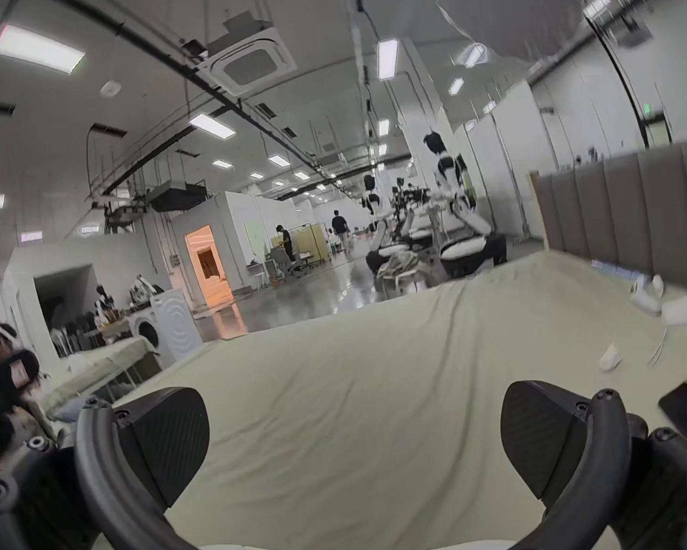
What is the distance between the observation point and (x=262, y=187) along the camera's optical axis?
8.244m

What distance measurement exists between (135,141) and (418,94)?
751.3cm

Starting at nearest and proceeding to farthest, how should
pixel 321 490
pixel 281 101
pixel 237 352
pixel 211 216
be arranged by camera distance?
pixel 321 490
pixel 237 352
pixel 281 101
pixel 211 216

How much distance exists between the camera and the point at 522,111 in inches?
77.24

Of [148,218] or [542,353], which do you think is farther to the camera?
[148,218]

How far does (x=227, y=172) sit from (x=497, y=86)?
10199 mm

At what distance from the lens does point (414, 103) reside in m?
5.333

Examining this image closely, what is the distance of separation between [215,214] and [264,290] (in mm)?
2762

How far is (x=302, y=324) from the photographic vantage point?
124.3cm

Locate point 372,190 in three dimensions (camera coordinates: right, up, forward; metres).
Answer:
(0.462, 1.353, 4.036)

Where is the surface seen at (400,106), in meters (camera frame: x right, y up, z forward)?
(1.377, 4.077, 5.440)

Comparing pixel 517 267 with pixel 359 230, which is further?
pixel 359 230

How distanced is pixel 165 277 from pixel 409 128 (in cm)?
793.9

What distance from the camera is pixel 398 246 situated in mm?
4032

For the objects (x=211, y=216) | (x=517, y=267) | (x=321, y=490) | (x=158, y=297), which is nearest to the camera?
(x=321, y=490)

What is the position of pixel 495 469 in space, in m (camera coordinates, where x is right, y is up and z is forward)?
(0.197, -0.260, 0.245)

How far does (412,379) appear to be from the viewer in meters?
0.534

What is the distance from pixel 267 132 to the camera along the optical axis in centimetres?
565.1

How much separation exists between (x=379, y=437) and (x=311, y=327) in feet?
2.577

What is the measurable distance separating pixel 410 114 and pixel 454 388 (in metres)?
6.603

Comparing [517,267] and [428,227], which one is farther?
[428,227]

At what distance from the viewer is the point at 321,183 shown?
8079 millimetres

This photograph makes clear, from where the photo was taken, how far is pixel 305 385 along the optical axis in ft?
2.155
